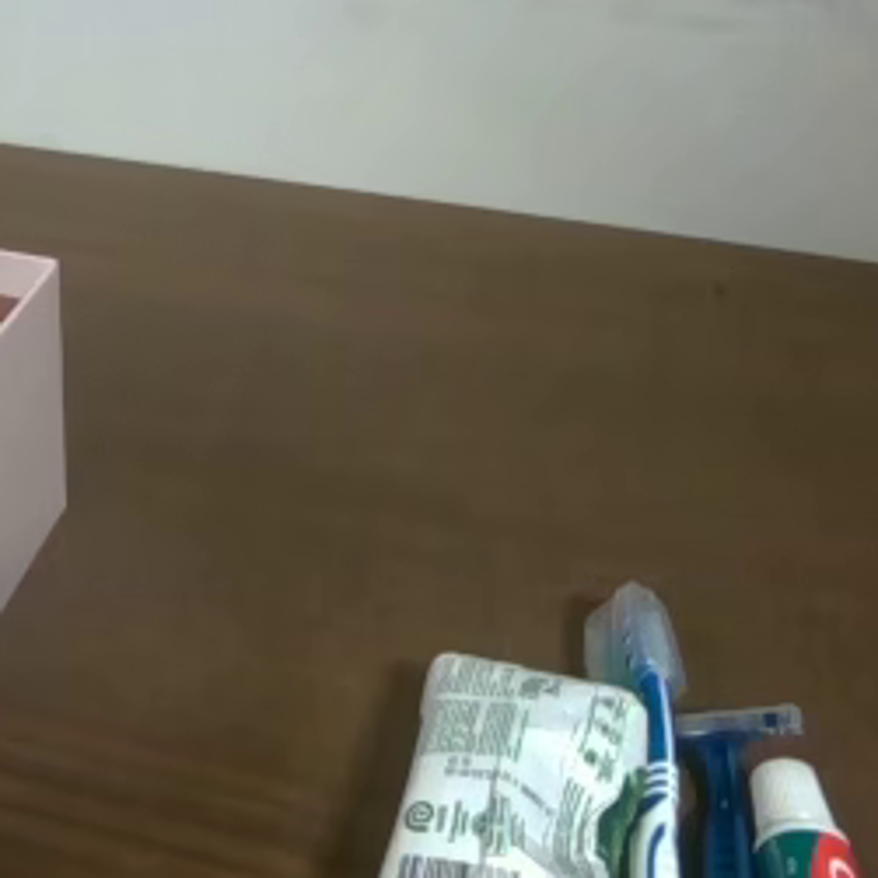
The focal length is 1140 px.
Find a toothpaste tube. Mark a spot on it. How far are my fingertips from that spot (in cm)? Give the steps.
Where the fingertips would meet: at (274, 720), depth ~ 9.5 cm
Toothpaste tube: at (802, 855), depth ~ 25.6 cm
Forward = object depth - fingertip depth = 25.6 - 9.5 = 16.1 cm
Right of the fingertips ~ 12.0 cm
Down from the fingertips ~ 9.1 cm
Distance = sqrt(forward**2 + right**2 + down**2) = sqrt(16.1**2 + 12.0**2 + 9.1**2) = 22.0 cm
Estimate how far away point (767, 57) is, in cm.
56.1
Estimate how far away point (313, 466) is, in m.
0.409
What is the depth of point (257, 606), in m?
0.346
